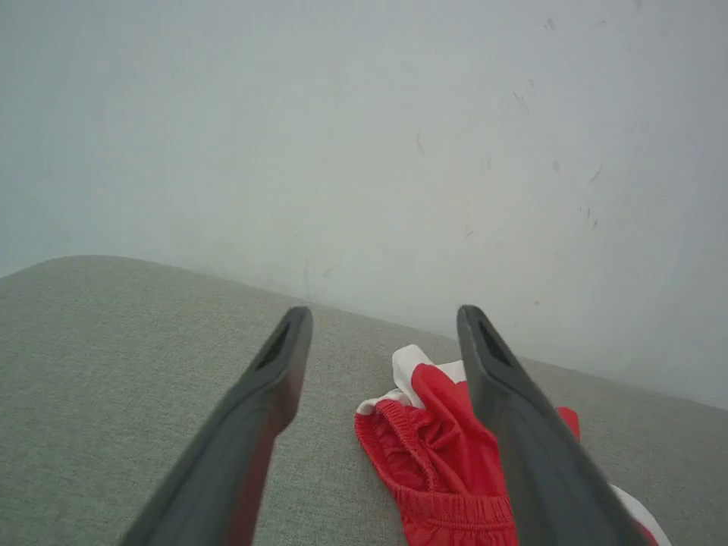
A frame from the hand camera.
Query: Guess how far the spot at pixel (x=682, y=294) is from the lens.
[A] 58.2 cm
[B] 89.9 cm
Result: A
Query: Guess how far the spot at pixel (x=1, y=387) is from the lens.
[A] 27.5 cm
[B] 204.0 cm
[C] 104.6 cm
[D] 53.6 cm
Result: A
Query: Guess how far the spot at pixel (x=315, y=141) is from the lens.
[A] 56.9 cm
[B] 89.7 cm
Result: A
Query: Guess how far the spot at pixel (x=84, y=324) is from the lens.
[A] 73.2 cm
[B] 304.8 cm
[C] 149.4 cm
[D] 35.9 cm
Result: D
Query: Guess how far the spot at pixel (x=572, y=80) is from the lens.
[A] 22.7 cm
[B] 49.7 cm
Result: B
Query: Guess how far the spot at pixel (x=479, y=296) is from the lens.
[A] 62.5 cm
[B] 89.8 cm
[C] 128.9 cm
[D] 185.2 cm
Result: A
